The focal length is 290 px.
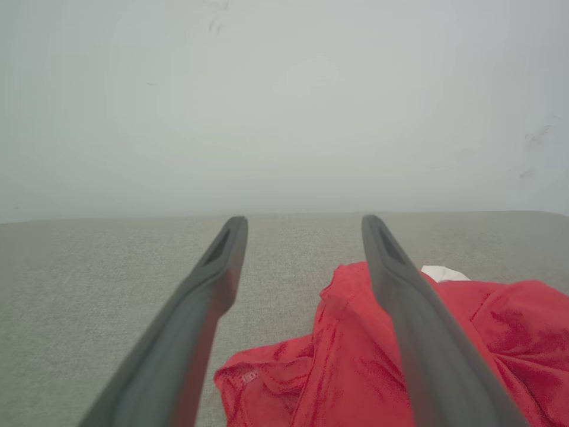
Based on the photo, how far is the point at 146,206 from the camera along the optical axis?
0.579 m

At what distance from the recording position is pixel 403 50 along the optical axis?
1.607 feet

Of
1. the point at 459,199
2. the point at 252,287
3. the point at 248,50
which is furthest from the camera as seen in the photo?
the point at 459,199

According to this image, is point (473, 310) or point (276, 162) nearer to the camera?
point (473, 310)

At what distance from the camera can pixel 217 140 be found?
1.750 ft

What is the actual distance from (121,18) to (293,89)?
0.276 meters

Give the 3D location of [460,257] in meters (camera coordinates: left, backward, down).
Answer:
(-0.230, -0.358, 0.058)

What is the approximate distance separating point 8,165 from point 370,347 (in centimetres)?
63.8

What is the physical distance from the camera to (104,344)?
245mm

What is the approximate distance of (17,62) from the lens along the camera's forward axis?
0.441 m

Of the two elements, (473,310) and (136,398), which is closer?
(136,398)

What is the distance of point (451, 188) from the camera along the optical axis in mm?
651

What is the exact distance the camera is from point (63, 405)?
0.671ft

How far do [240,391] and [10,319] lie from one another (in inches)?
8.62

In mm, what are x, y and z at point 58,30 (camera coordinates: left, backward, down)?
(331, -427, -268)

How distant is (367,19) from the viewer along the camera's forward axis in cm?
46.1

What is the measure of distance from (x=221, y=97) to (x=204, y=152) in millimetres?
103
